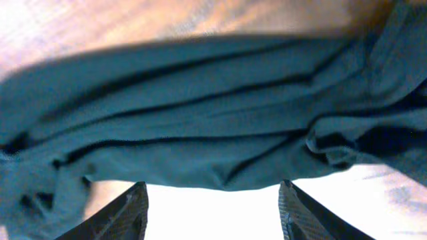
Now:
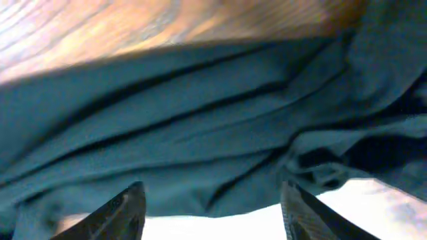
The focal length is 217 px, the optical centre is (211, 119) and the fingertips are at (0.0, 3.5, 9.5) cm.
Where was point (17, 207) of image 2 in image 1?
[57, 167]
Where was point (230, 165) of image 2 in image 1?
[253, 143]
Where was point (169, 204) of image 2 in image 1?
[191, 176]
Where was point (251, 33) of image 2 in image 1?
[285, 29]
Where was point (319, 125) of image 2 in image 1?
[336, 112]
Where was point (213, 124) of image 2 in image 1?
[243, 105]
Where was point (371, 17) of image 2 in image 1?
[393, 24]
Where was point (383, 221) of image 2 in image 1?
[381, 202]
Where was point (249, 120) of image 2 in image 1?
[276, 104]
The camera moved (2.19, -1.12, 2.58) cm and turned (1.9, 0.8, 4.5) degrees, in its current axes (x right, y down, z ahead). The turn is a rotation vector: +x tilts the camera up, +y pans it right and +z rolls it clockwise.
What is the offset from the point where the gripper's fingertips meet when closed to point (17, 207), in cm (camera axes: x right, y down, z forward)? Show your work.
Match in image 1: (57, 167)
Lens distortion: small
With the camera's turn undone = (57, 167) rotated by (-1.9, -0.8, -4.5) degrees = (56, 187)
Parallax in x = 56 − 17 = 39 px
Pixels from centre = 56 − 211 = -155 px
Depth = (focal length × move right − pixels from centre × move ahead) / parallax = (217 × 2.19 − (-155) × 2.58) / 39 = (475.23 − (-399.9)) / 39 = 875.13 / 39 = 22.4 cm
Right of the camera ≈ -20.2 cm
Down from the camera ≈ 9.2 cm
Offset = (right, down, depth) − fingertips = (-20.2, 9.2, 22.4) − (0.0, 3.5, 9.5) = (-20.2, 5.7, 12.9) cm
Between the fingers? no
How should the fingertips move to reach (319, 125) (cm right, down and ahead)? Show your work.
Match in image 1: (336, 112)
Lens distortion: small, but there's too little parallax to triangulate reliably
Estimated depth ≈ 15.9 cm
Right of the camera = (x − centre x) × depth / focal length = (319 − 211) × 15.9 / 217 = 7.9 cm
Down from the camera = (y − centre y) × depth / focal length = (125 − 119) × 15.9 / 217 = 0.4 cm
Offset = (right, down, depth) − fingertips = (7.9, 0.4, 15.9) − (0.0, 3.5, 9.5) = (7.9, -3.1, 6.4) cm
Between the fingers? no
